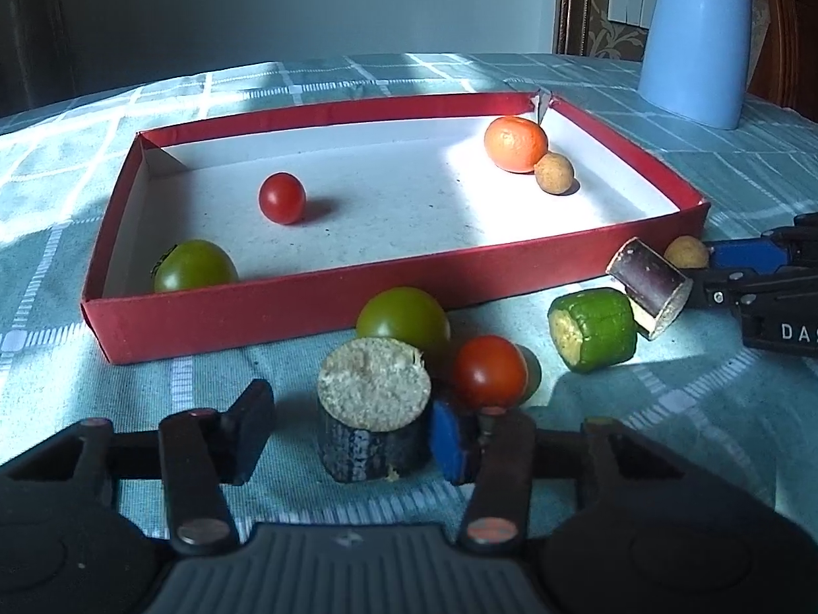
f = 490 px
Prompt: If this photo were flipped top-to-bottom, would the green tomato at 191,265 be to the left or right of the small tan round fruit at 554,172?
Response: Left.

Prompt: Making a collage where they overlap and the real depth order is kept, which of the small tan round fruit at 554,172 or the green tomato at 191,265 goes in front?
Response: The green tomato.

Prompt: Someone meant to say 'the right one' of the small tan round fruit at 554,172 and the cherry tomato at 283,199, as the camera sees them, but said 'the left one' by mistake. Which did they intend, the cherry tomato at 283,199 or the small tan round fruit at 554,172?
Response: The small tan round fruit.

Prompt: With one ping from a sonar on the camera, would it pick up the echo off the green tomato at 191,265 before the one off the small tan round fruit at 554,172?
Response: Yes.

